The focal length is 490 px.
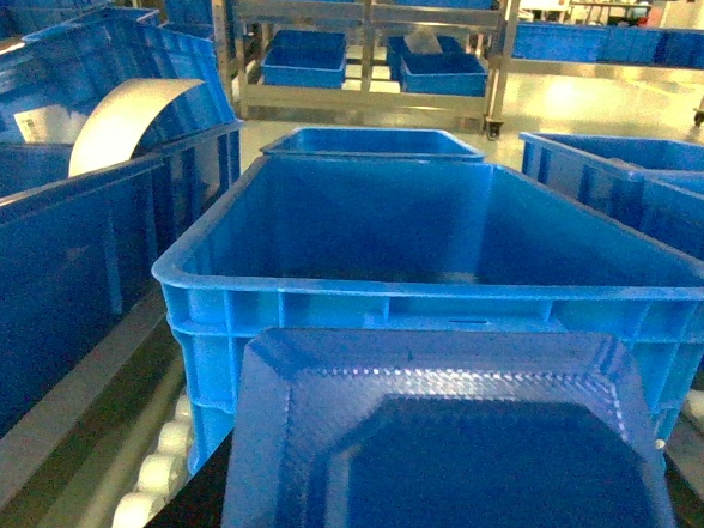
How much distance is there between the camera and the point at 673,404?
0.281 meters

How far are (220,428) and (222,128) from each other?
719mm

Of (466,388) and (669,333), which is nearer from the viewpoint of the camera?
(466,388)

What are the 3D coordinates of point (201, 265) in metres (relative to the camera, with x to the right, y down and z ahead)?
(-0.088, 0.001, 0.287)

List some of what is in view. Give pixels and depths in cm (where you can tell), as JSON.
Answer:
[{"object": "blue crate", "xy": [450, 296]}, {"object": "white curved sheet", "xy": [127, 121], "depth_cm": 56.0}]

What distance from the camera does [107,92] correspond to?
62.9 cm

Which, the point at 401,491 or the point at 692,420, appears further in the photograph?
the point at 692,420

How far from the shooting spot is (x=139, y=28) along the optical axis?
26.64 inches

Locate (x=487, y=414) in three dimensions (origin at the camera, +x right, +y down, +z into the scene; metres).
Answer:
(0.020, 0.023, 0.072)

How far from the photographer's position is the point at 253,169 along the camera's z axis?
21.16 inches

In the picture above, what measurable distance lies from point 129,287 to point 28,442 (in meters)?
0.242

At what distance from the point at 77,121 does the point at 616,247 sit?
64.5 cm

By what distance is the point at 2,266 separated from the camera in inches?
13.50

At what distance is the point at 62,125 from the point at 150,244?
0.209 metres

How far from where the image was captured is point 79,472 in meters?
0.336

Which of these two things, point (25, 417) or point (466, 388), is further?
point (25, 417)

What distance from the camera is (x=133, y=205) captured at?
1.790ft

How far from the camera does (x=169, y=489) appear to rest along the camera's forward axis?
33.6cm
